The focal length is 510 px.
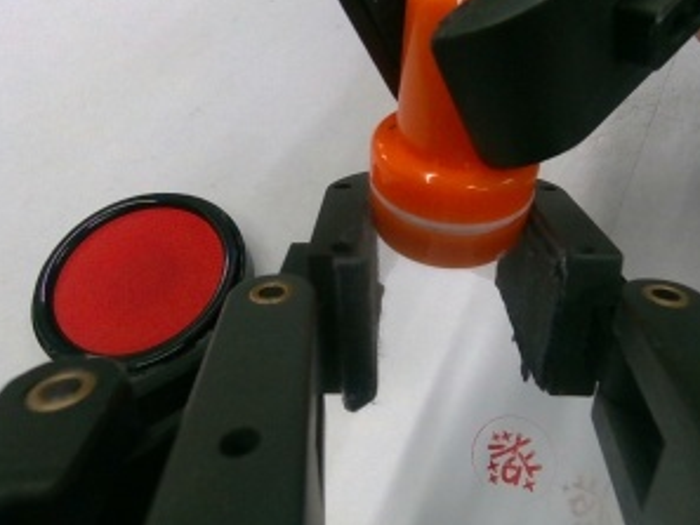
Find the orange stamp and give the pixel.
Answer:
[441,184]

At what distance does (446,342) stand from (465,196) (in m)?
0.096

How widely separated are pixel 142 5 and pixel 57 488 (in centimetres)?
29.3

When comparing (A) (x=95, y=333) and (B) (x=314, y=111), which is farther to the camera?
(B) (x=314, y=111)

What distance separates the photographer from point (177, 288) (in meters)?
0.172

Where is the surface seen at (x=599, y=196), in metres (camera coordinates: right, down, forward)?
(0.095, -0.025, 0.185)

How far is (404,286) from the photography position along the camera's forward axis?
175mm

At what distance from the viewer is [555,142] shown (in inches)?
2.51

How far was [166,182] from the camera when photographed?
21.4 centimetres

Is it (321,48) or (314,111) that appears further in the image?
(321,48)

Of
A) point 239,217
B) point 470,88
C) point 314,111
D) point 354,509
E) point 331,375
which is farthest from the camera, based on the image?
point 314,111

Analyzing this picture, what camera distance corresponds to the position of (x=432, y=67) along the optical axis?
0.065 m

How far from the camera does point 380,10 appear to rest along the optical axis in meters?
0.071

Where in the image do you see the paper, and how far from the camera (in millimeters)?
[437, 373], 158 millimeters

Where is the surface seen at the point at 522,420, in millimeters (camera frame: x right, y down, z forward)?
(51, 47, 147)

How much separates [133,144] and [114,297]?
0.273 feet

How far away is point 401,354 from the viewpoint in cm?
16.3

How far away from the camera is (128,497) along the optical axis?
0.060 m

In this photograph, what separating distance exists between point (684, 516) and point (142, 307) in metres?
0.156
